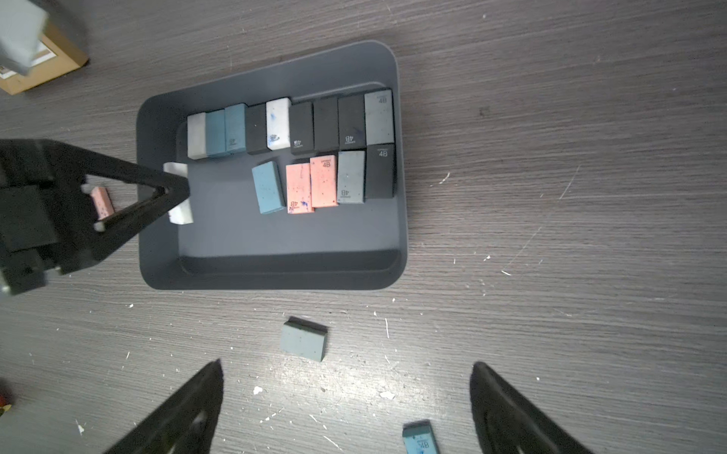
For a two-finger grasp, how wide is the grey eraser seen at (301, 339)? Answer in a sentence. A gripper closing on the grey eraser seen at (301, 339) needs an opening of about 2.7cm.
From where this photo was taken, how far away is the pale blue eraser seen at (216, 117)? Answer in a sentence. From where the picture was taken, the pale blue eraser seen at (216, 117) is about 27.5cm away.
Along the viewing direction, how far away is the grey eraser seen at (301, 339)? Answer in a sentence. The photo places the grey eraser seen at (301, 339) at a depth of 24.9cm.
